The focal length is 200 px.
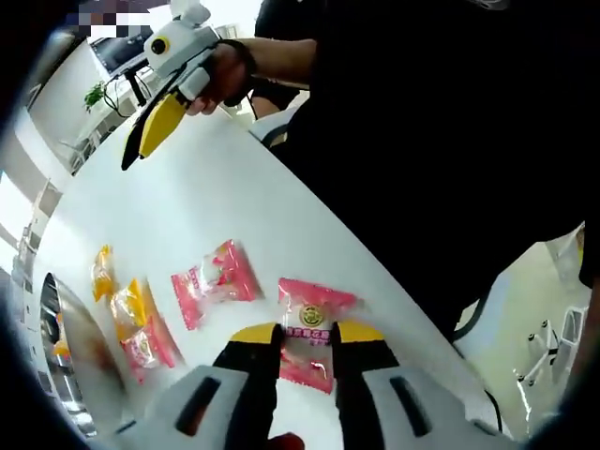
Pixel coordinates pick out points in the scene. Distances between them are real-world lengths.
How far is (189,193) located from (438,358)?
0.955ft

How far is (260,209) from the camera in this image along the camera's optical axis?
6.92 inches

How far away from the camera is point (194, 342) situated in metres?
0.125

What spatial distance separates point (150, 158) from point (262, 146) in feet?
0.667

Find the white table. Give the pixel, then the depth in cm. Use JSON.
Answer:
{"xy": [234, 206], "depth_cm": 17.9}

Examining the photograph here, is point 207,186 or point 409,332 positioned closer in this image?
point 409,332

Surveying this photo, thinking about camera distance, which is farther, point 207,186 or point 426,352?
point 207,186

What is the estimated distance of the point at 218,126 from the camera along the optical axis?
9.64 inches

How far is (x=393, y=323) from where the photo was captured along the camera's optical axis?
128mm

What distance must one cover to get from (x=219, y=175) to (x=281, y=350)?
181 millimetres

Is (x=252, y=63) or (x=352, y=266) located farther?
(x=252, y=63)

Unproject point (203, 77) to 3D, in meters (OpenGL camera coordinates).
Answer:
(-0.097, 0.143, -0.127)

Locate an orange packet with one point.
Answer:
(103, 272)

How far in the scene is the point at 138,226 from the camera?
177mm

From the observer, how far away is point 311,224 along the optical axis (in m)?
0.167

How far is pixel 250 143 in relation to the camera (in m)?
0.218

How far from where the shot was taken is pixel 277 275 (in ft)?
0.490

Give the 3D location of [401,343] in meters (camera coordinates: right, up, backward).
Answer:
(0.073, -0.088, -0.120)

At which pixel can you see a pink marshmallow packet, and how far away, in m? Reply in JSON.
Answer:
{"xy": [314, 314], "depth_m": 0.118}

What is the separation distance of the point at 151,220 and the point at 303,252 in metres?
0.182
